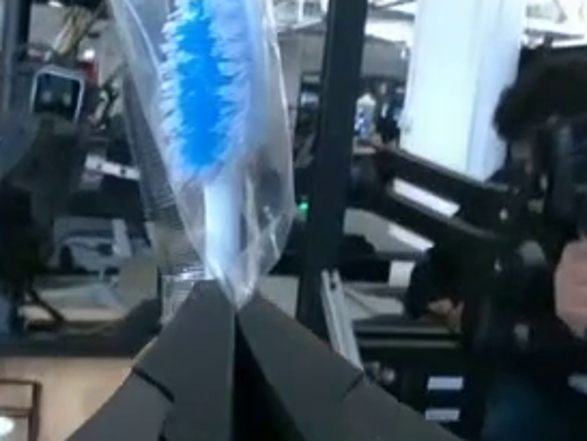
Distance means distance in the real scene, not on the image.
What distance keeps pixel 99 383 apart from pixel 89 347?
5.9cm

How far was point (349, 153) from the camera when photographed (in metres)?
0.799

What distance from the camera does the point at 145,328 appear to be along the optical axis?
2.127 feet

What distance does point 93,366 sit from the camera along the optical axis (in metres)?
0.582

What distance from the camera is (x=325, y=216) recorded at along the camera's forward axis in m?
0.810

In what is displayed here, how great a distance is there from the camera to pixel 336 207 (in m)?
0.811

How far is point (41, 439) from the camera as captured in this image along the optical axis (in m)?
0.462

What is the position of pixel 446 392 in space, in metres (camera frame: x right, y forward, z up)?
(0.178, 0.896, -0.207)

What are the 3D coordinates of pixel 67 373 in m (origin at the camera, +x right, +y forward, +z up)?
(-0.188, 0.562, -0.128)

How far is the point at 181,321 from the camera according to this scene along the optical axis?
0.092m

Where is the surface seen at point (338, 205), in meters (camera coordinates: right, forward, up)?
(0.047, 0.811, 0.017)

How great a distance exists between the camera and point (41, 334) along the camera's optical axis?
1.981 feet

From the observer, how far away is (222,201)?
99 mm

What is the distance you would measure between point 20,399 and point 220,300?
469 millimetres

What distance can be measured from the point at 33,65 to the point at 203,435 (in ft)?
1.719
